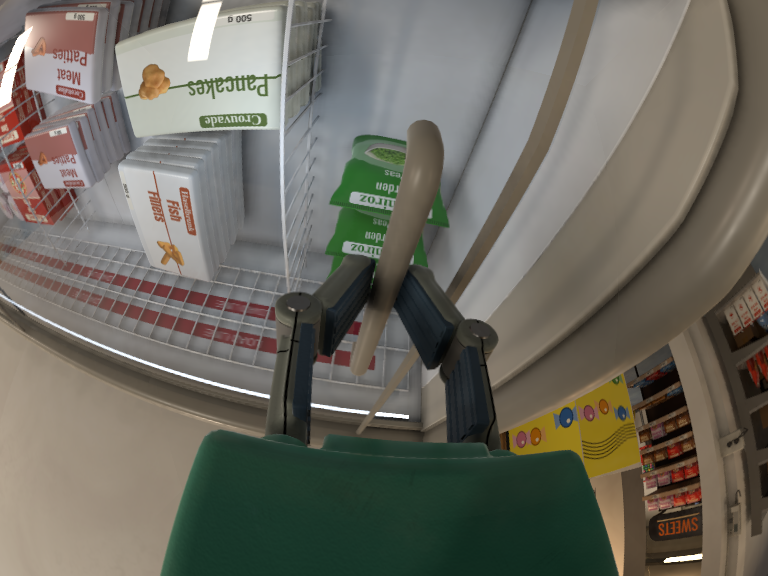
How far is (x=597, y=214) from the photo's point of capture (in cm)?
19.3

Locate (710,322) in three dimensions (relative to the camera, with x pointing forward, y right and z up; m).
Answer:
(1.173, 2.293, -0.242)

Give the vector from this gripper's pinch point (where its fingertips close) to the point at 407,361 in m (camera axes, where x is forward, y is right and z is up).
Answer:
(0.110, 0.019, -0.057)

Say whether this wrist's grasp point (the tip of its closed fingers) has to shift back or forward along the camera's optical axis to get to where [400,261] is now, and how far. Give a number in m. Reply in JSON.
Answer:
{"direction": "back", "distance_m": 0.020}

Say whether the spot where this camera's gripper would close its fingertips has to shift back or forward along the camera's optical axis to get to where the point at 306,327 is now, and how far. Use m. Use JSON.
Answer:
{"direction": "back", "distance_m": 0.043}

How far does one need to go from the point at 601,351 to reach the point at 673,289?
0.076 m

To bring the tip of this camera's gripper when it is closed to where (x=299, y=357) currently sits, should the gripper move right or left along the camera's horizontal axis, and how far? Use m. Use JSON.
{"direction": "left", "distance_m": 0.022}

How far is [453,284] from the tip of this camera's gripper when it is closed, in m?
0.050

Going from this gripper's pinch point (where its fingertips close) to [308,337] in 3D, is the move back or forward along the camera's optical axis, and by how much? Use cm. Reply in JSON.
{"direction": "back", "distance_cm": 4.7}

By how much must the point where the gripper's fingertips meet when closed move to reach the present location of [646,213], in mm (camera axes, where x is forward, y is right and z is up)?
(15, 177, 53)

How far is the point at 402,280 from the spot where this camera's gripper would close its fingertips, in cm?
1.2

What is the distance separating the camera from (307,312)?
0.288ft

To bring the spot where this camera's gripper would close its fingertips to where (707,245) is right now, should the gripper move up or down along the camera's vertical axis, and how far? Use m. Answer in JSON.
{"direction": "up", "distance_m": 0.027}

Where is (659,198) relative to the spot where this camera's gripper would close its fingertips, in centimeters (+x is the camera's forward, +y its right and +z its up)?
(0.3, 18.0, 6.1)

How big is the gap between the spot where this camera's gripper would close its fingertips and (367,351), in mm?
51

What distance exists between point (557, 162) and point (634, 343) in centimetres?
19.0

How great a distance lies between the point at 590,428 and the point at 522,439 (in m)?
0.346

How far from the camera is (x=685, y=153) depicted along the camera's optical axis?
0.338 ft

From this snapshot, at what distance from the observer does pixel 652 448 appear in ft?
4.343

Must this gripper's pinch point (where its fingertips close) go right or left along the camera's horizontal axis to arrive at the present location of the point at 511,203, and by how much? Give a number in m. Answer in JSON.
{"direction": "right", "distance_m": 0.053}
